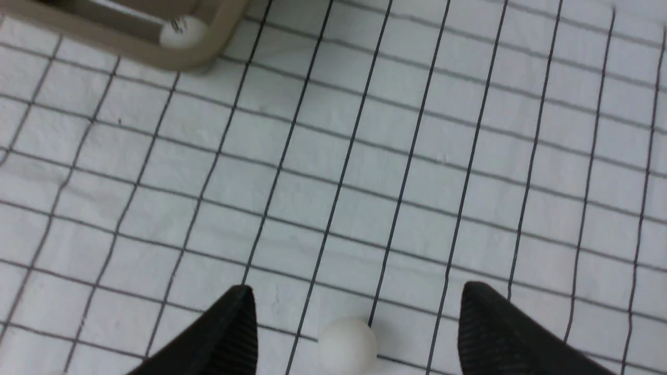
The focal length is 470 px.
### From where this photo was taken, how far away is pixel [508, 234]?
0.383 m

### Which is the more distant of pixel [239, 36] and pixel [278, 353]?
Pixel [239, 36]

### Please report the distance between the lens and pixel [102, 29].
0.312 m

### Is pixel [557, 74] in excess of 0.2 m from the lens? Write 1 for yes and 0 for no.
1

